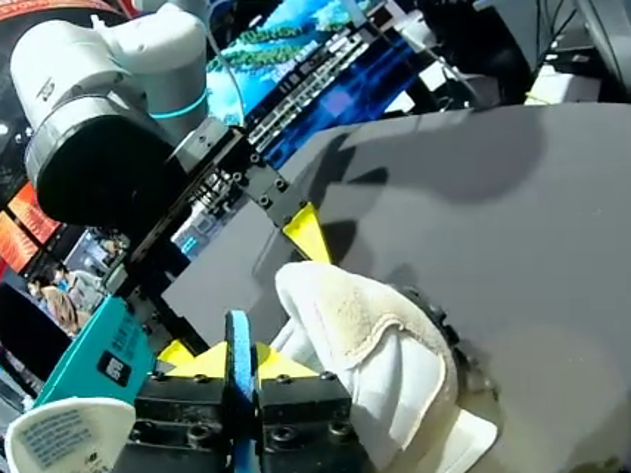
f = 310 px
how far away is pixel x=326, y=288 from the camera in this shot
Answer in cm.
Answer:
9.6
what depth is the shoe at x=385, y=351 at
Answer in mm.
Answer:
89
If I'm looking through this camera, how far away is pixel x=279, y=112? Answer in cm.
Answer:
227.4
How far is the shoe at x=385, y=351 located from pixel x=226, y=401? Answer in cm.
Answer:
4.9
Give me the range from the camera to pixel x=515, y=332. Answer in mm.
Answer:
141
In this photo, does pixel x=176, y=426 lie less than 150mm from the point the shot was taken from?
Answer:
yes
